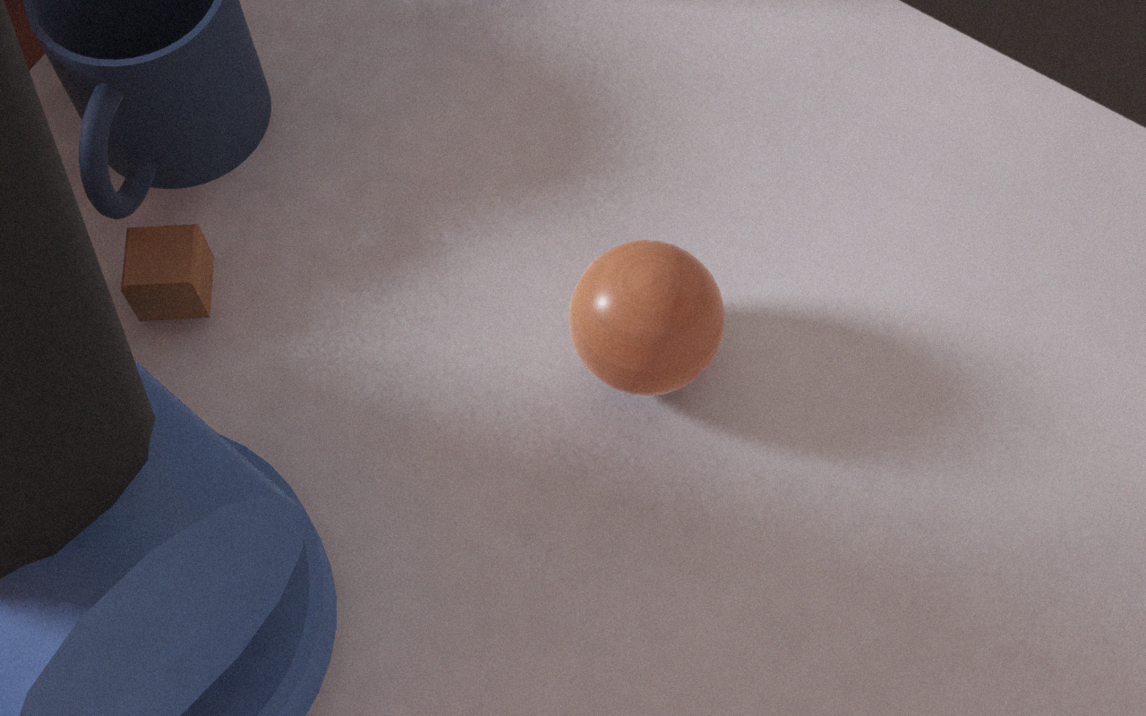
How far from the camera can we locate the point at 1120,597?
1.667 ft

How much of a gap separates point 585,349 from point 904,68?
0.669ft

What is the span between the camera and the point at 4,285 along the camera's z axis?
27.3 centimetres

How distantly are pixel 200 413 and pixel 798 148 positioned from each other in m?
0.26

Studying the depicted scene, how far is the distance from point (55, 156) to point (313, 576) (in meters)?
0.22

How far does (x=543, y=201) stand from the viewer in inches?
22.99

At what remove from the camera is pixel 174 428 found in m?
0.39

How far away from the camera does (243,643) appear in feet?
1.42

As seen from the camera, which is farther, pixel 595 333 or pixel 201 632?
pixel 595 333

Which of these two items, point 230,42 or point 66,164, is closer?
point 230,42

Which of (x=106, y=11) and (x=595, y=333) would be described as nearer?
(x=595, y=333)

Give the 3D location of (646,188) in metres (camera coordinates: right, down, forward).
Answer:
(0.030, -0.069, 0.586)

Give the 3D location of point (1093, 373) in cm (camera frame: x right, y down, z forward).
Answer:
(19.6, 0.6, 54.6)

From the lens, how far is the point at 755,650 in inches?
19.76

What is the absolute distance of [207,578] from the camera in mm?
385

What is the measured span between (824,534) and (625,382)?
9.0 centimetres

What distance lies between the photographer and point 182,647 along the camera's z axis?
15.74 inches
